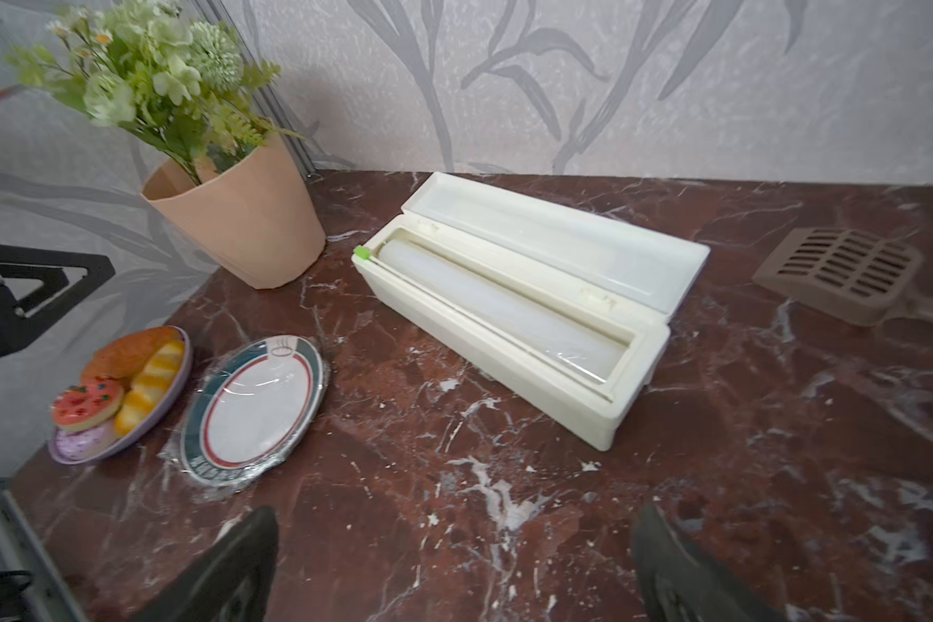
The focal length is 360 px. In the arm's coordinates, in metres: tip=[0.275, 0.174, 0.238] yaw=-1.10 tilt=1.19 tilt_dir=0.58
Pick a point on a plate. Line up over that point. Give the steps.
Plate: pixel (251, 413)
Where the gripper would land: (538, 603)
Offset right in the image ≈ -0.323 m
Offset up in the image ≈ 0.180 m
Image right, in the arm's axes = (cos(yaw), sin(yaw)) = (cos(-1.10), sin(-1.10)) = (0.454, -0.891)
Image up, in the arm's axes = (-sin(yaw), cos(yaw)) = (0.891, 0.454)
Move = offset right × image right + offset up × image up = -0.323 × (0.454, -0.891) + 0.180 × (0.891, 0.454) = (0.014, 0.370) m
New position = tip + move = (0.275, 0.174) + (0.014, 0.370) = (0.289, 0.544) m
Length of the move = √(0.014² + 0.370²) = 0.370 m
Already lined up (within 0.02 m)? 0.370 ≥ 0.02, so no
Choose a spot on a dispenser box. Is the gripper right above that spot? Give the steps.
Dispenser box: pixel (598, 270)
Where the gripper would land: (538, 603)
Offset right in the image ≈ 0.096 m
Offset up in the image ≈ 0.223 m
Image right, in the arm's axes = (cos(yaw), sin(yaw)) = (cos(-1.10), sin(-1.10)) = (0.454, -0.891)
Image up, in the arm's axes = (-sin(yaw), cos(yaw)) = (0.891, 0.454)
Move = offset right × image right + offset up × image up = 0.096 × (0.454, -0.891) + 0.223 × (0.891, 0.454) = (0.242, 0.016) m
New position = tip + move = (0.275, 0.174) + (0.242, 0.016) = (0.517, 0.190) m
Length of the move = √(0.242² + 0.016²) = 0.243 m
Lined up (within 0.02 m)? 0.243 ≥ 0.02, so no
